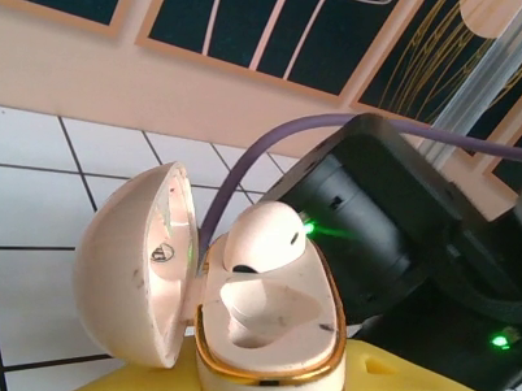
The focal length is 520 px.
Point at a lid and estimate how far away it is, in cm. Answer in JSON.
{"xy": [135, 266], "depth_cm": 7.7}
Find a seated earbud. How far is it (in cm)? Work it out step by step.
Position in the image: (265, 240)
Edge pixels: (227, 237), (305, 237)
Size in the image = 305 - 227 = 78 px
Actual size: about 1.3 cm
Distance from the camera = focal length * actual size / size in the image = 520 * 1.3 / 78 = 8.7 cm
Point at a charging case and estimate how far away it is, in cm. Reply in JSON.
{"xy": [272, 325], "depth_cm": 7.8}
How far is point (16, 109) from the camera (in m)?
0.519
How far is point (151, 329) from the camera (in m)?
0.074
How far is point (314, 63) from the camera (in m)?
0.676
